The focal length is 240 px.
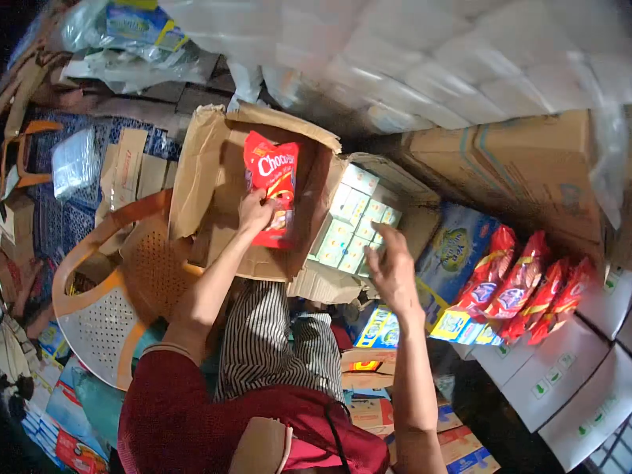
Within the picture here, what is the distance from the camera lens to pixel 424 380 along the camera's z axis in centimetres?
28.1

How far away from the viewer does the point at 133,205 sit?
0.691m

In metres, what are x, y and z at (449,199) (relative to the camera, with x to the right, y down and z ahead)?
(0.403, -0.116, 0.657)

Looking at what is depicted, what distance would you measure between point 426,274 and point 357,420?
3.245 ft

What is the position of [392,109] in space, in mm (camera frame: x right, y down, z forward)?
(153, -265, 435)

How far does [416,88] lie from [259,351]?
580mm

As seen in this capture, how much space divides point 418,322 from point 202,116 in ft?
1.810

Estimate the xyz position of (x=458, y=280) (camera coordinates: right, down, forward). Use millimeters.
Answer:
(384, 120, 574)

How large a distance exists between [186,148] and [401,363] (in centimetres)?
57.3

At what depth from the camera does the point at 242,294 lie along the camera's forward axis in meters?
0.581

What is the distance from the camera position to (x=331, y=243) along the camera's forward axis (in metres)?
0.745

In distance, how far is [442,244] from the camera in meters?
0.669

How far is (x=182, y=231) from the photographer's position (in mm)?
556

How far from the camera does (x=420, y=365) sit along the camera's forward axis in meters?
0.289

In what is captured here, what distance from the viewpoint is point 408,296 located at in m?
0.314

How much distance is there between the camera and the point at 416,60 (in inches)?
9.82

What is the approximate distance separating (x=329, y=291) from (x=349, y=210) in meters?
0.277
